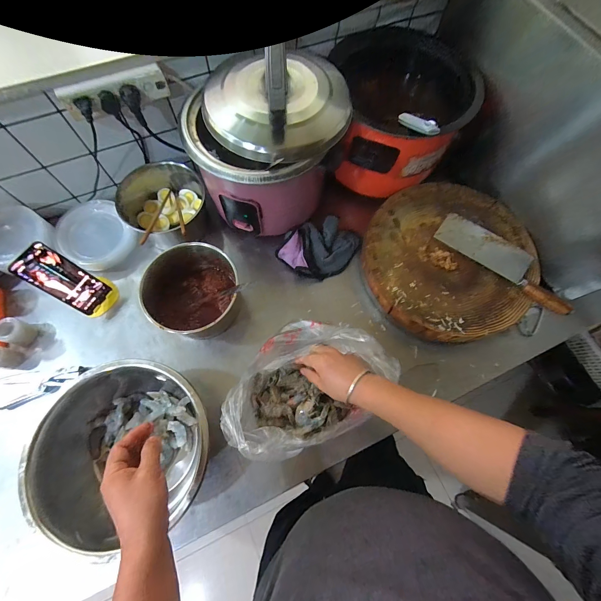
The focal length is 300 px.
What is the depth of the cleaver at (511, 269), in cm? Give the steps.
Edges: (441, 224), (571, 307)
True size parallel to the image plane ≈ 34.7 cm
Size in pixels = √((571 − 441)² + (307 − 224)²) = 154 px
Depth = focal length × true size / size in pixels = 300 × 34.7 / 154 = 67.6 cm
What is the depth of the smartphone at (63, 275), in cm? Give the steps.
Edges: (20, 254), (113, 306)
True size parallel to the image plane ≈ 22.0 cm
Size in pixels = √((113 − 20)² + (306 − 254)²) = 107 px
Depth = focal length × true size / size in pixels = 300 × 22.0 / 107 = 61.7 cm
